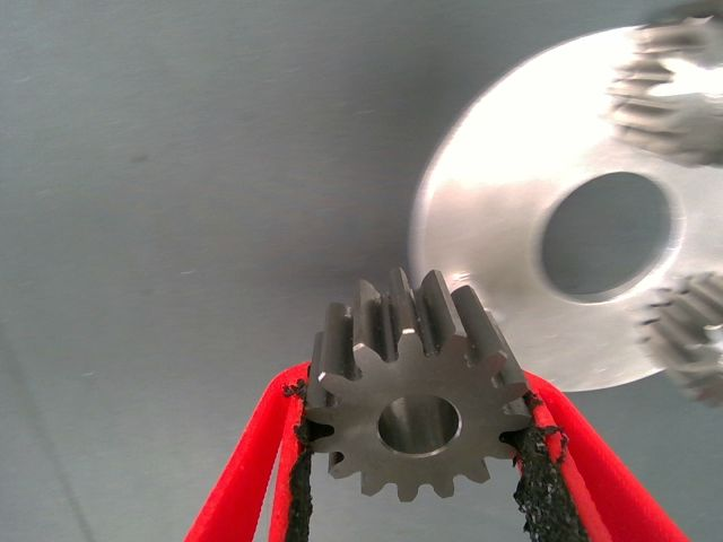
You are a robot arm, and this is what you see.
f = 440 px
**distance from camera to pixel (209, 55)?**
5.4 in

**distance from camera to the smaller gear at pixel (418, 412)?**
3.4 in

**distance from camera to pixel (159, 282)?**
6.8 in

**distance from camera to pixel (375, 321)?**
3.3 in

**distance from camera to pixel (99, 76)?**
5.5 in

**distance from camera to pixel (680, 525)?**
9.5 in

